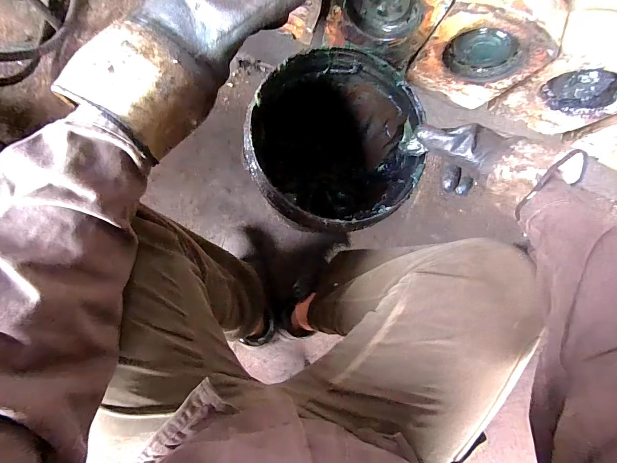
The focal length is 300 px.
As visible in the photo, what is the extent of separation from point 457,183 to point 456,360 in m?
0.274

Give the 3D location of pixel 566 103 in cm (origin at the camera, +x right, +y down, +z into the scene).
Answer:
(42.6, -21.1, 50.3)

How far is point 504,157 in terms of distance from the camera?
15.46 inches

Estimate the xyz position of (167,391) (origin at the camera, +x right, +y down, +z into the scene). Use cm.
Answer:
(-15.3, 17.4, 33.1)

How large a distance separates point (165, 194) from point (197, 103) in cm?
57.2

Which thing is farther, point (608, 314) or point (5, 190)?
point (608, 314)

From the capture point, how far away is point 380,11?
0.442 metres

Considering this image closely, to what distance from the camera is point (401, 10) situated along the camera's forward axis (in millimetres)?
432

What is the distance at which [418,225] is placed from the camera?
34.41 inches

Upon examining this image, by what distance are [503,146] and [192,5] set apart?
1.292ft

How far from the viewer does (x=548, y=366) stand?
0.302 metres

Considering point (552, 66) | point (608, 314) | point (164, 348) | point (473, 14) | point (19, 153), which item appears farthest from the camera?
point (552, 66)

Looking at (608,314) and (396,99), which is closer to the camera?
(608,314)

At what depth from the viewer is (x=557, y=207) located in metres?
0.342

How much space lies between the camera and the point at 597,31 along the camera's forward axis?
0.408 m

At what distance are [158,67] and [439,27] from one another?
385mm

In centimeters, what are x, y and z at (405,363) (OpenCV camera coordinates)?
(11.4, 15.5, 35.9)

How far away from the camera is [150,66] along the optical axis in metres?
0.227

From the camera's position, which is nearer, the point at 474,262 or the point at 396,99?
the point at 474,262

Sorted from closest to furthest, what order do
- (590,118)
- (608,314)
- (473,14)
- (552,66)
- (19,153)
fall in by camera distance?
1. (19,153)
2. (608,314)
3. (473,14)
4. (552,66)
5. (590,118)

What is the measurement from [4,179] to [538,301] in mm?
491

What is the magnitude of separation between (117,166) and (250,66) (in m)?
0.679

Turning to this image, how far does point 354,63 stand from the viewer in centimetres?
52.3
